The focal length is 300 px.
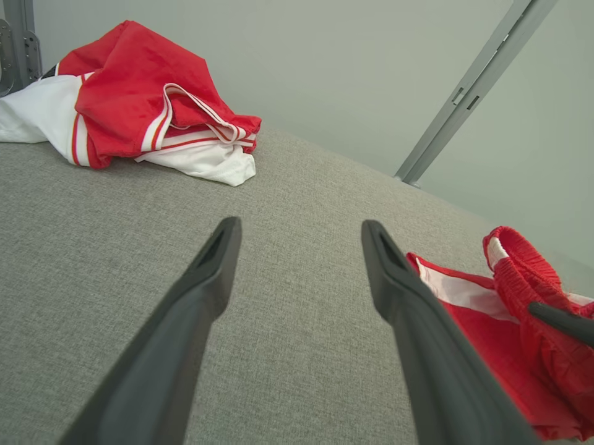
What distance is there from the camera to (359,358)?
0.222 meters

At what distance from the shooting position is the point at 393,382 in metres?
0.219

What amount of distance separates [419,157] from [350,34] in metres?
0.346

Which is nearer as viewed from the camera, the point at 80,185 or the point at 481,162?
the point at 80,185

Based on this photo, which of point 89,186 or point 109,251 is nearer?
point 109,251

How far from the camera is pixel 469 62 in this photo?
0.600 meters

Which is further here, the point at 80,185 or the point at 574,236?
the point at 574,236

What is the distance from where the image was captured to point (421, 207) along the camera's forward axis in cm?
41.7

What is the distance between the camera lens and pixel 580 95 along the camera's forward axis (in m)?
0.615

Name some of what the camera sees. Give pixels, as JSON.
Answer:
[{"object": "garment", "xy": [484, 333]}]

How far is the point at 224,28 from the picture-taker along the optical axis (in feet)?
1.783

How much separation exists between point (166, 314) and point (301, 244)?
0.208 meters

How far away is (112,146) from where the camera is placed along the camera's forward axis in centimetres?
23.4

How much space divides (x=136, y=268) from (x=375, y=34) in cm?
59.1

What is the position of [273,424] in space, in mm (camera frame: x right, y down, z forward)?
(-13, 118, 176)

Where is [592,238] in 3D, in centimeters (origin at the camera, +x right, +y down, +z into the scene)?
(84.3, 4.8, 83.8)

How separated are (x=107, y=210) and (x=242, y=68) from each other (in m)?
0.480

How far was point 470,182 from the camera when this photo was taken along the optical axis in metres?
0.790
